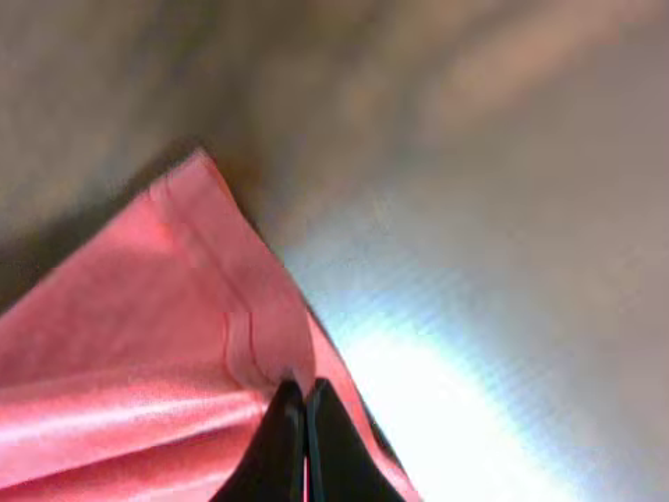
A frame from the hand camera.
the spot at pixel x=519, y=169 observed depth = 139 mm
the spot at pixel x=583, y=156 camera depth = 139 mm
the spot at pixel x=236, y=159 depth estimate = 133 mm
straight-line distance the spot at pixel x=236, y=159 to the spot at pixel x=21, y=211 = 69 mm
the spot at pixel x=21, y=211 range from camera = 133 mm
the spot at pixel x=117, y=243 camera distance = 137 mm
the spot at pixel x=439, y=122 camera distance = 133 mm
